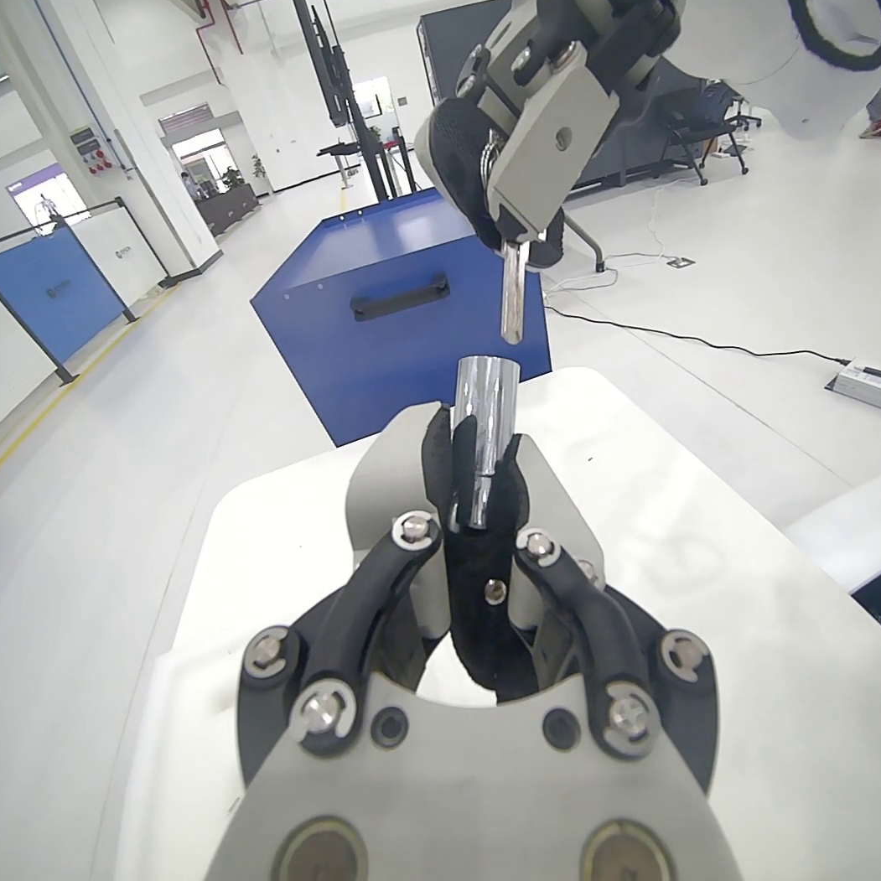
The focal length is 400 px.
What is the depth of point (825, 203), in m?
2.624
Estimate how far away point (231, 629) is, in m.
0.365
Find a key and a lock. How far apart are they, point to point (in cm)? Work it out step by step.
Key: at (513, 289), depth: about 13.1 cm
Lock: at (488, 415), depth: about 12.1 cm
Gap in the image plane: about 4.3 cm
Depth gap = 13.1 - 12.1 = 1.0 cm
Straight-line distance = sqrt(gap in the image plane^2 + depth gap^2) = sqrt(4.3^2 + 1.0^2) = 4.4 cm
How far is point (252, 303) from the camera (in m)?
0.550
